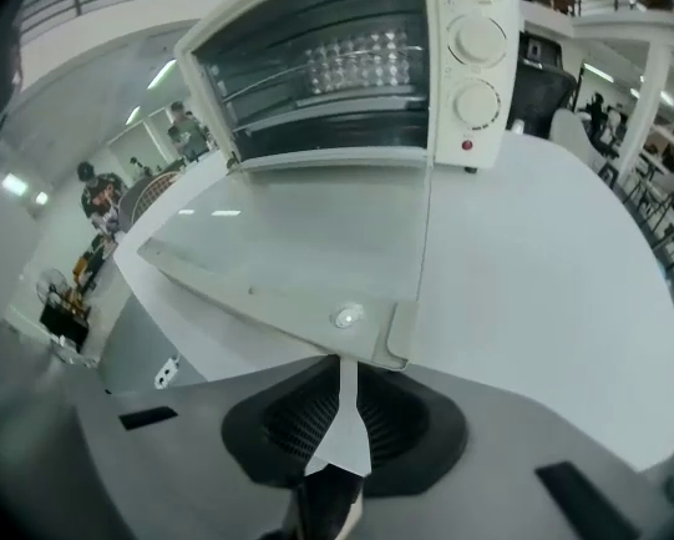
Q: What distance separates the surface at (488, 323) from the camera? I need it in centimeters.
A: 12.1 cm
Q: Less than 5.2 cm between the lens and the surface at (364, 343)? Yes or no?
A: No
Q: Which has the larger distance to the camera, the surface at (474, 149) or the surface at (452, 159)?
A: The surface at (452, 159)
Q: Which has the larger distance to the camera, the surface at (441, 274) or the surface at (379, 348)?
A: The surface at (441, 274)
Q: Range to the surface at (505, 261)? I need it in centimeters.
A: 14.1 cm
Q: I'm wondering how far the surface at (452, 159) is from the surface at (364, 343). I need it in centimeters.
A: 22.4 cm
